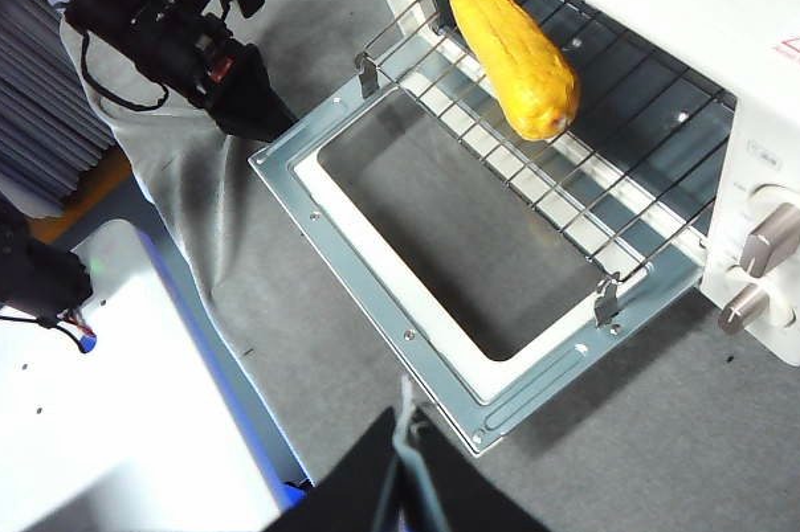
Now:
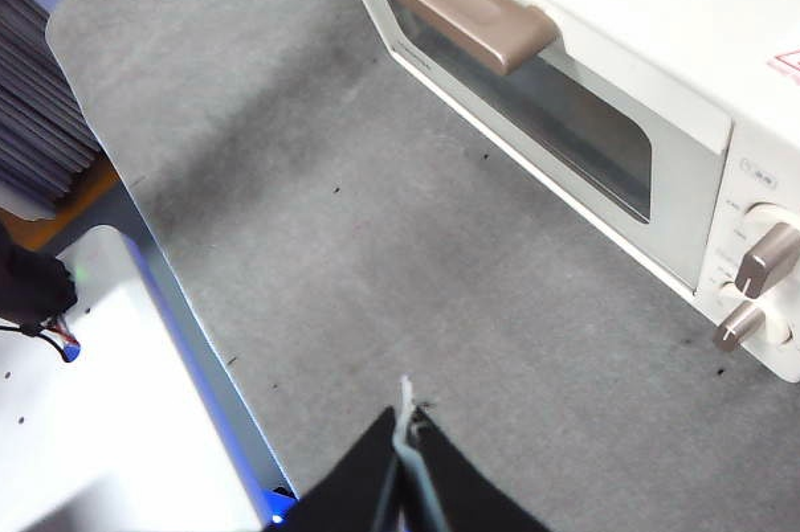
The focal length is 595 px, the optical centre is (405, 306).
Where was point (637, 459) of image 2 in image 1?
[650, 446]
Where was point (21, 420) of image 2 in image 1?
[39, 410]
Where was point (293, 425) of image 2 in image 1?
[308, 414]
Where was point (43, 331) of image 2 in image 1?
[59, 323]
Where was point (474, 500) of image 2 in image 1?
on the gripper
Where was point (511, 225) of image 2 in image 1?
[524, 216]
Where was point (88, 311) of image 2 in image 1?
[103, 303]
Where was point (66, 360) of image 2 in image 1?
[83, 351]
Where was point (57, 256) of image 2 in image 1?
[72, 249]
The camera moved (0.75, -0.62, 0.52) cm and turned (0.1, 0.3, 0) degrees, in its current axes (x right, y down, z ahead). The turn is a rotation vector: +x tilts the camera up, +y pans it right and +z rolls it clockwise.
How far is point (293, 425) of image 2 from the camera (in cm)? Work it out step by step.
In image 1: (308, 414)
Lens distortion: small
With the camera's turn undone = (308, 414) rotated by (-0.1, -0.3, 0) degrees = (305, 415)
Disparity in x = 305 - 293 = 12 px
Pixels from centre = 305 - 405 = -100 px
Depth = (focal length × move right - pixels from centre × move ahead) / disparity = (595 × 0.75 - (-100) × 0.52) / 12 = (446.25 - (-52)) / 12 = 498.25 / 12 = 41.5 cm
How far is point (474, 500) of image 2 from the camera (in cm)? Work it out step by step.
In image 1: it moves with the camera, so can't triangulate
Depth ≈ 8.9 cm
